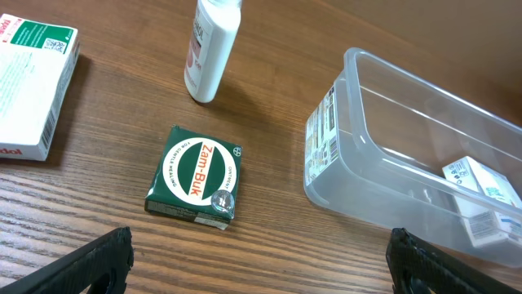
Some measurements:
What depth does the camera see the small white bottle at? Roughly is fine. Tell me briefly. Estimated at 0.22m.
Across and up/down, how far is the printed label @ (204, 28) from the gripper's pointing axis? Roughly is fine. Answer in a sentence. Move 0.04m left and 0.06m up.
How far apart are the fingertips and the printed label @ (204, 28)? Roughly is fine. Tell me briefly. About 0.17m straight-line.
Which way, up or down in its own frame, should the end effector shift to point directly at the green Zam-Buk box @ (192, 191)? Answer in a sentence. You'd move down.
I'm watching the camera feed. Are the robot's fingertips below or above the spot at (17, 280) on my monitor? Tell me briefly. The robot's fingertips appear above the spot at (17, 280) in the picture.
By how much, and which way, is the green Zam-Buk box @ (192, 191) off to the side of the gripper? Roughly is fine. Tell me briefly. Looks like 0.05m left.
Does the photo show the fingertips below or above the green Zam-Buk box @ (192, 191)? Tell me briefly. In the photo, the fingertips are below the green Zam-Buk box @ (192, 191).
